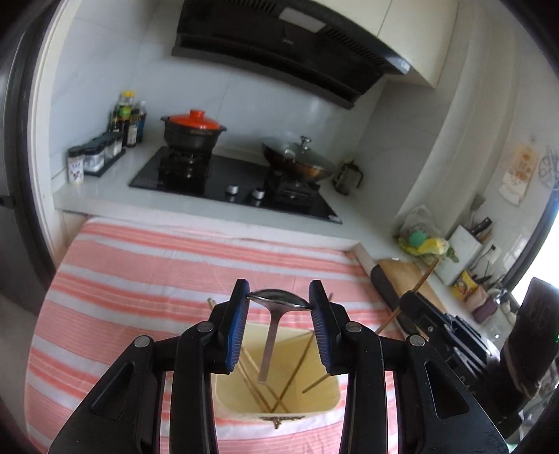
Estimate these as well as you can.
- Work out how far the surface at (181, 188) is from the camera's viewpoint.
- It's about 60.8 centimetres away.
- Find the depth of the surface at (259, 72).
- Around 74.2 centimetres.
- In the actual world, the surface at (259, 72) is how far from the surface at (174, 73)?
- Roughly 39.5 centimetres in a straight line.
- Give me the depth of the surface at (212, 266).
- The depth is 48.6 centimetres.
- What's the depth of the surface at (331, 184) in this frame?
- 121.5 centimetres, roughly.
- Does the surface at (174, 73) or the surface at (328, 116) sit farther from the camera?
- The surface at (328, 116) is deeper.
